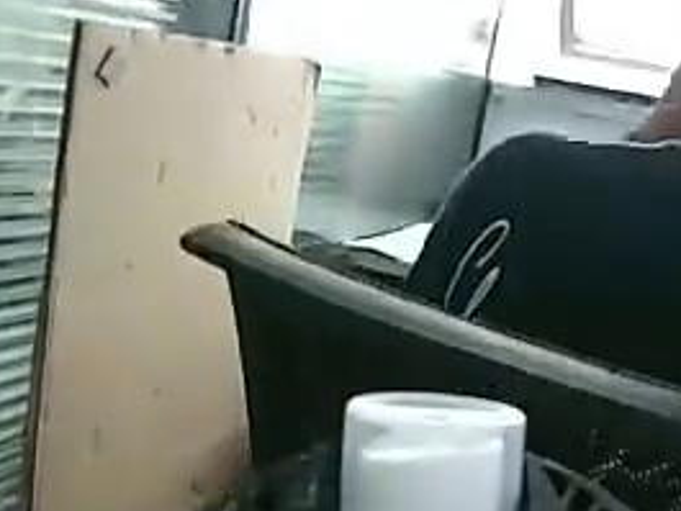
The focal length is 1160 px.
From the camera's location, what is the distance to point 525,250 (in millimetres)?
608

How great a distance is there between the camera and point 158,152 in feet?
3.616

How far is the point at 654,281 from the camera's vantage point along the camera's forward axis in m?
0.565

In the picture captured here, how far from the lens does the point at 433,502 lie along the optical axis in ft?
0.417

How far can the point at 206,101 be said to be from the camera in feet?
3.760

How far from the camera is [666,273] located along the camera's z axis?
564mm
